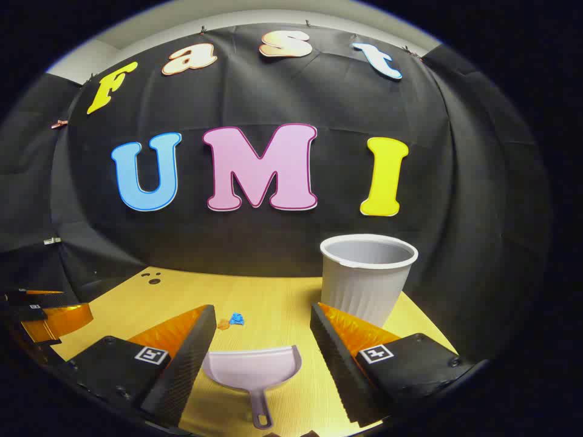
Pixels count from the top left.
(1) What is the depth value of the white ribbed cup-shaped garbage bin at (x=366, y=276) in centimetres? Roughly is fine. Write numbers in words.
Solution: Thirty-two centimetres.
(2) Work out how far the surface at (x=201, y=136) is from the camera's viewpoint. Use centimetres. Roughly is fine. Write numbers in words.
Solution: Fifty-four centimetres.
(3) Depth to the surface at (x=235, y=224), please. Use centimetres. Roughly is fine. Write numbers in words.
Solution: Sixty-three centimetres.
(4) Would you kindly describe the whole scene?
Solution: A wide, fisheye view shows a light wooden tabletop in front of black fabric, with colourful letters reading "Fast UMI" on the fabric. Black and orange gripper fingers with square markers reach in from the bottom of the view. On the table are a pale dustpan, a grey ribbed bin, some small blue and orange bits, and a few dark pieces near the back left.
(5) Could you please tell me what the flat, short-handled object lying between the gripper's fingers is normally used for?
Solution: Collecting swept-up dirt
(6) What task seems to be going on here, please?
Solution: Possibly tidying up small bits of litter
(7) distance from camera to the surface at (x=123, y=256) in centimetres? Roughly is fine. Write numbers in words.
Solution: Fifty-nine centimetres.
